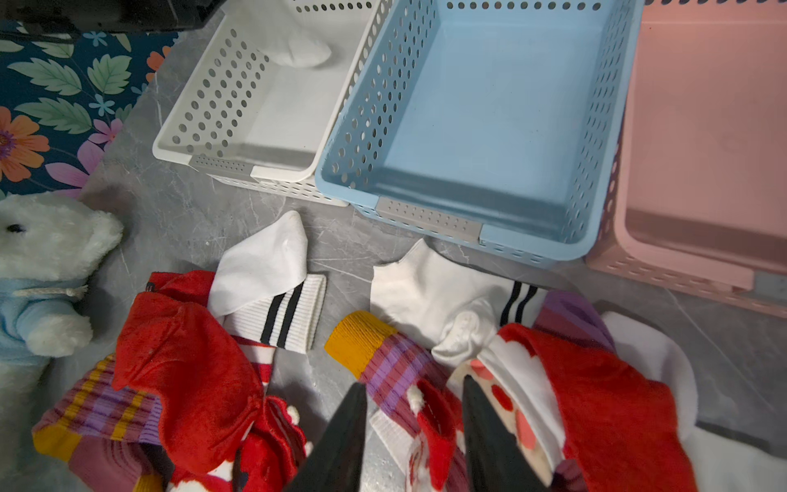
side shift to align with the Santa sock at <181, 359> = 196 mm left
the Santa sock at <181, 359> approach depth from the fingertips = 105 mm
